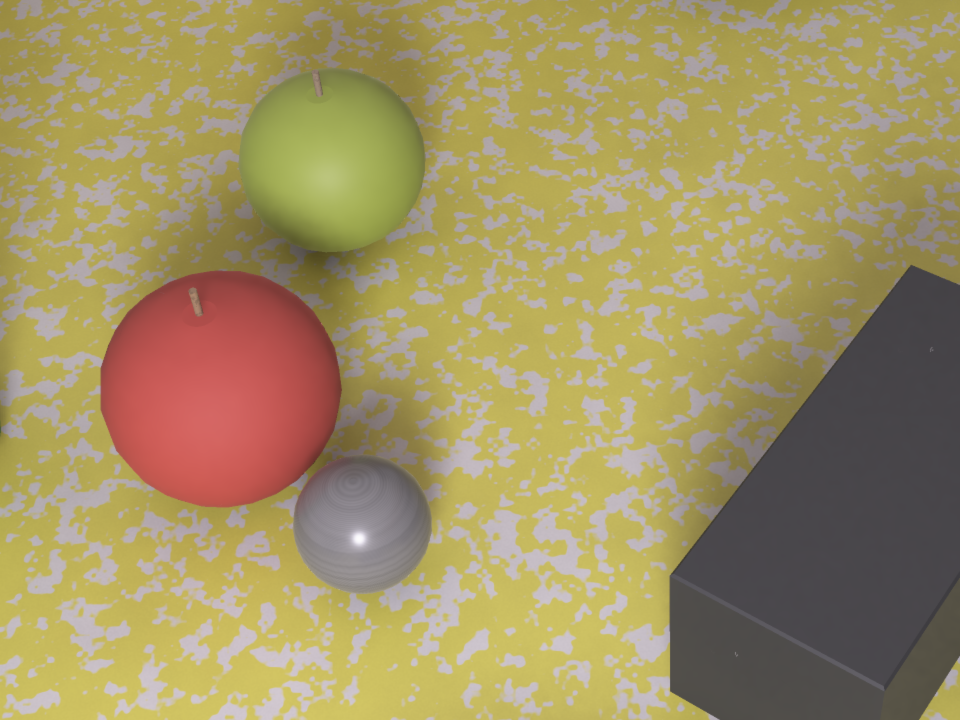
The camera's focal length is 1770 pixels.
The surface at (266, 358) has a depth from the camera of 537 mm.
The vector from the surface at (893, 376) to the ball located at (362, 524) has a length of 162 mm.
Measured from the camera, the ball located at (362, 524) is 524 mm away.
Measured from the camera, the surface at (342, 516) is 525 mm away.
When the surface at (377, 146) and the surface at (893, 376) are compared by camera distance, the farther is the surface at (377, 146).
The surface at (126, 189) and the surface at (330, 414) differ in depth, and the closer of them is the surface at (330, 414).
